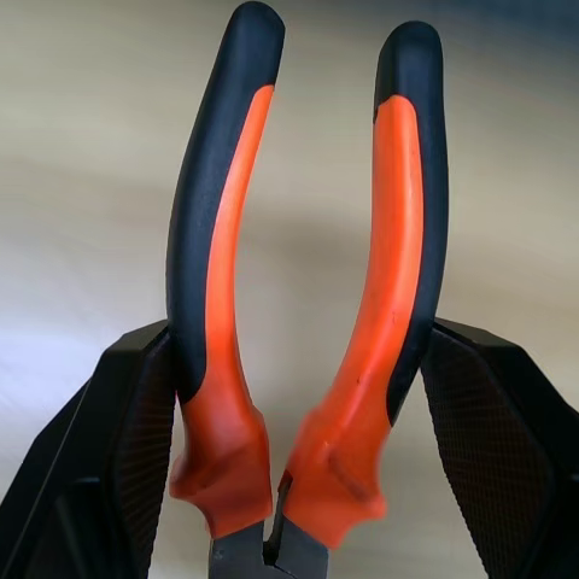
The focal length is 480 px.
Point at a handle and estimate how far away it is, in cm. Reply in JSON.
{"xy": [221, 473], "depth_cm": 8.5}
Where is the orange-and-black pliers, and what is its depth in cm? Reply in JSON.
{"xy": [328, 489], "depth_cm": 8.3}
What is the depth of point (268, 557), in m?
0.09
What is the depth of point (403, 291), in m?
0.08
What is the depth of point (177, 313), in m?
0.08
